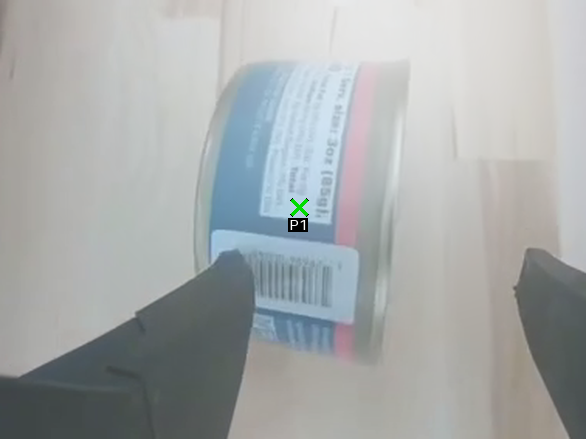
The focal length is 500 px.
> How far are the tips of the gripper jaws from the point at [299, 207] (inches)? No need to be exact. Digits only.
1
